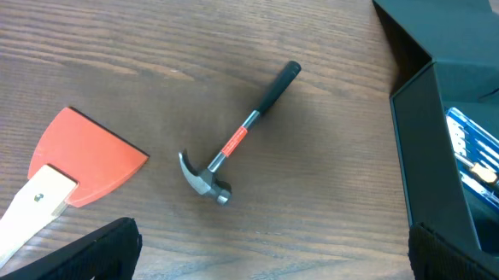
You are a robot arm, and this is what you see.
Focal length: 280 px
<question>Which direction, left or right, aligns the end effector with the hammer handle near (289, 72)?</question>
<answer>right</answer>
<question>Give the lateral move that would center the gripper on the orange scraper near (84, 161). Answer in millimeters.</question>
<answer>177 mm to the left</answer>
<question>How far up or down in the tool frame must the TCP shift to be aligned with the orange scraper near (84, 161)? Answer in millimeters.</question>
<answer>61 mm down</answer>
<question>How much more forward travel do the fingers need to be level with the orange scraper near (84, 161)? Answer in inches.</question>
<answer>5.8 in</answer>
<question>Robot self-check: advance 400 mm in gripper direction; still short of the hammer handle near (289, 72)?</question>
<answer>nope</answer>
